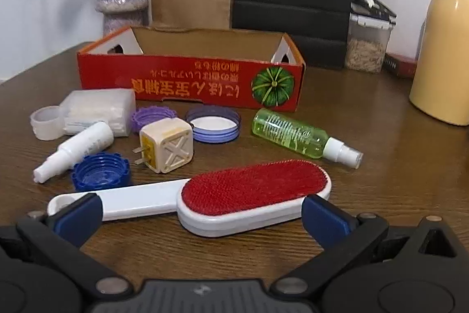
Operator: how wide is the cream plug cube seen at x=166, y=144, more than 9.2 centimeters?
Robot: no
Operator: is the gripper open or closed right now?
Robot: The gripper is open.
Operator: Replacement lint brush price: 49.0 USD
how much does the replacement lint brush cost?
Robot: 49.0 USD
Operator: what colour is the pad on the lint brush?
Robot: The pad is red.
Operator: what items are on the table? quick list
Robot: lint brush, spray bottle, small white bottle, plastic lids, beige cube, clear container, cardboard box, jars
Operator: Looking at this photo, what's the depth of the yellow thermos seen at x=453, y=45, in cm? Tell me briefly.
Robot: The z-distance from the camera to the yellow thermos seen at x=453, y=45 is 35.9 centimeters.
